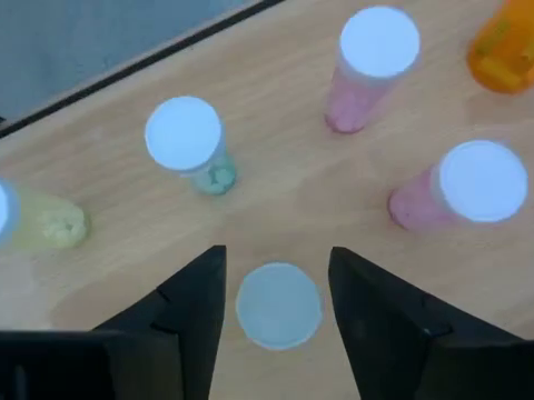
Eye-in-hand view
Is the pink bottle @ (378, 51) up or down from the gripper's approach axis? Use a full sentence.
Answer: For pointing at the pink bottle @ (378, 51), the required vertical shift in the gripper's own frame is up.
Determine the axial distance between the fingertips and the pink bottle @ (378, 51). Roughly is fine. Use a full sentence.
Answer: Ignoring sideways offset, the pink bottle @ (378, 51) is ahead of the fingertips along the approach axis by 3 cm.
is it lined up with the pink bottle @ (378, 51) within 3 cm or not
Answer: no
